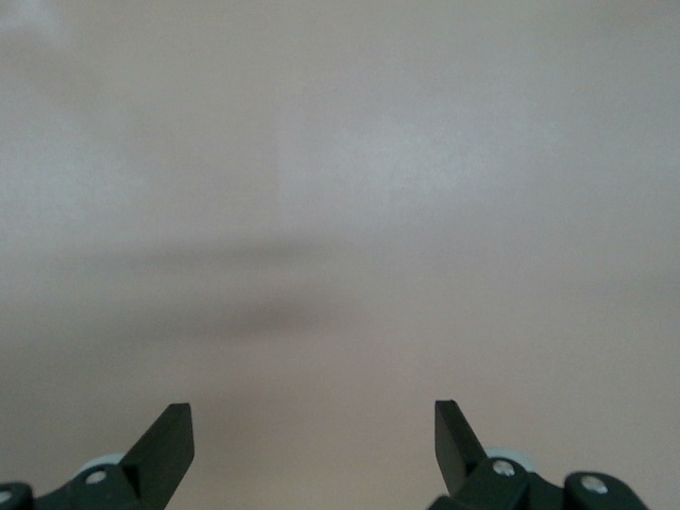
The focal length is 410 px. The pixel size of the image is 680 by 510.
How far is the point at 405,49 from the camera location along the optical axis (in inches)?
21.61

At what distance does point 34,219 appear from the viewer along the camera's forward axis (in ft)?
1.87

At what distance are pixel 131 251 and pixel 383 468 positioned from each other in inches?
19.45

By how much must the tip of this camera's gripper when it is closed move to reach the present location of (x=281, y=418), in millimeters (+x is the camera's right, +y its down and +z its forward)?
(-82, 183, 452)

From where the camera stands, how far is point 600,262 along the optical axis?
59.1 centimetres

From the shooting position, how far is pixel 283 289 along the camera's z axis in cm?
59.0

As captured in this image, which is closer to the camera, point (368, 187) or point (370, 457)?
point (368, 187)

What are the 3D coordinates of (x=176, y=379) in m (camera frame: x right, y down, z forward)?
(-0.245, 0.182, 0.605)

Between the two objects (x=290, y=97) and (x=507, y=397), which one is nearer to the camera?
(x=290, y=97)

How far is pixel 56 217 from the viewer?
57.1 centimetres

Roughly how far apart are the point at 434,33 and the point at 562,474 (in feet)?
2.24

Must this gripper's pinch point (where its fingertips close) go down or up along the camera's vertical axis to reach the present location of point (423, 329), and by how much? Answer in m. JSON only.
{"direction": "down", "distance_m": 0.048}

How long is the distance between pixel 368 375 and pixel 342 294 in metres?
0.13

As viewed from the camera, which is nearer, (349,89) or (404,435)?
(349,89)

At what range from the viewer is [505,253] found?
0.59m

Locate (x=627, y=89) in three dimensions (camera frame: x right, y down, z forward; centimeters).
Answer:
(38.9, -22.8, 55.6)

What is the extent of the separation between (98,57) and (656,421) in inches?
37.98

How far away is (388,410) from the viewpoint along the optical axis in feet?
2.02

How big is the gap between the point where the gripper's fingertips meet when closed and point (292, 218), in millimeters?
433

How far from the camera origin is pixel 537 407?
2.040 ft

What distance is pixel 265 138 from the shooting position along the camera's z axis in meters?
0.56

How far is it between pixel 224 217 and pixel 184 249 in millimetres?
74

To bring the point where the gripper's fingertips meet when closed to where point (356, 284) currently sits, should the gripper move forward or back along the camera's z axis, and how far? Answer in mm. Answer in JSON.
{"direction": "forward", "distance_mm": 428}

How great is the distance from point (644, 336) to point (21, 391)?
927 mm

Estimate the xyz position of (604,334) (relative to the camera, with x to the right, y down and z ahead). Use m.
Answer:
(0.389, 0.116, 0.607)
